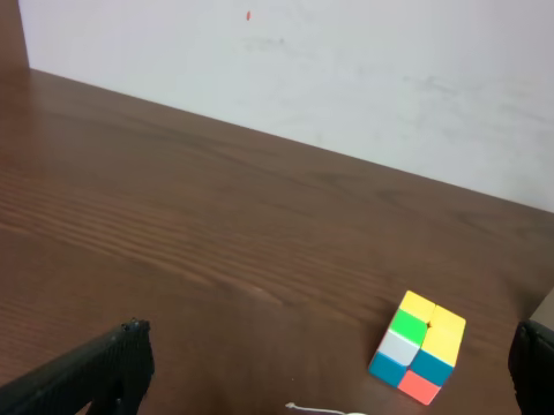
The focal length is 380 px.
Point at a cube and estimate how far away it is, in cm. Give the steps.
Pixel: (413, 361)
Opposite edges: (399, 389), (441, 308)
Apparent size = sqrt((441 - 399)^2 + (389 - 308)^2) = 91 px
Actual size: about 6.7 cm
Distance from the camera = focal length * actual size / apparent size = 380 * 6.7 / 91 = 28.0 cm
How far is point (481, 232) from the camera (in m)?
0.517
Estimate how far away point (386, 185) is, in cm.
56.8
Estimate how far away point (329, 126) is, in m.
0.604
